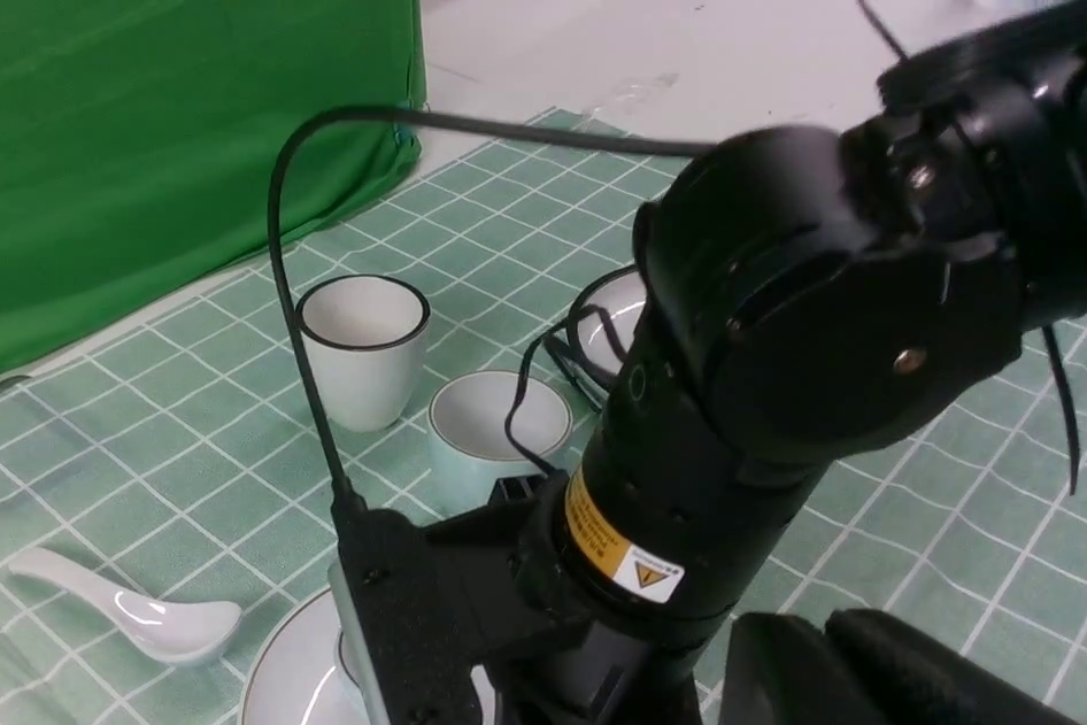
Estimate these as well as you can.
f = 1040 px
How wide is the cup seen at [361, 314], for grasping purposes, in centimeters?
6.6 cm wide.
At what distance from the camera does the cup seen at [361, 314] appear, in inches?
24.2 in or so.
